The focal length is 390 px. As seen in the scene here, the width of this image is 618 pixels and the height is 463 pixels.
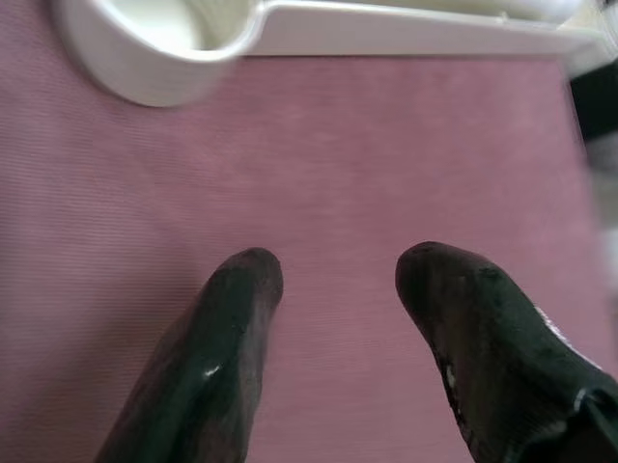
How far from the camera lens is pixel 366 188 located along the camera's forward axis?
0.184 metres

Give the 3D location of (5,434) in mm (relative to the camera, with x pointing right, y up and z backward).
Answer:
(-73, -49, -93)

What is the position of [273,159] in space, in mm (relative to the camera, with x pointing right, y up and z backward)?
(-15, 27, -156)

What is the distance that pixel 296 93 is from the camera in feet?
0.546

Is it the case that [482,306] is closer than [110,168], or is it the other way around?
[482,306]

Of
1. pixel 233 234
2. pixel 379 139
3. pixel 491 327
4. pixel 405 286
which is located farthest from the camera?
pixel 379 139

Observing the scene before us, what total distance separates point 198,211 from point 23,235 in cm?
4.9

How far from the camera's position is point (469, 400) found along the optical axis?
6.6cm

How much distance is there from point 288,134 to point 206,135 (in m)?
0.036

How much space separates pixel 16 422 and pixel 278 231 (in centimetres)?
9.4

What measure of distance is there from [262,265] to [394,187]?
12.7 centimetres

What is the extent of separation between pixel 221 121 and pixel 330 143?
0.170 feet

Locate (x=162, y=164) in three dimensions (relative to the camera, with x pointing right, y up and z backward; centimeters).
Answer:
(-4.9, 2.1, -12.9)

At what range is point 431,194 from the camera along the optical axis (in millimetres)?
215

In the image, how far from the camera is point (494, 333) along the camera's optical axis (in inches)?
2.42

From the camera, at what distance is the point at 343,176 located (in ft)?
0.578

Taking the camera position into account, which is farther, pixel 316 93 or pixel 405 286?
pixel 316 93

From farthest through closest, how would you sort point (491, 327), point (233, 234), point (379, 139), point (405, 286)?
point (379, 139) → point (233, 234) → point (405, 286) → point (491, 327)

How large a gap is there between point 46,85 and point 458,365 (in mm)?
131

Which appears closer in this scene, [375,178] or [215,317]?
[215,317]

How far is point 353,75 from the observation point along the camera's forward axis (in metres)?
0.189

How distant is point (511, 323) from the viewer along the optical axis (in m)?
0.061

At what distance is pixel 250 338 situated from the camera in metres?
0.066
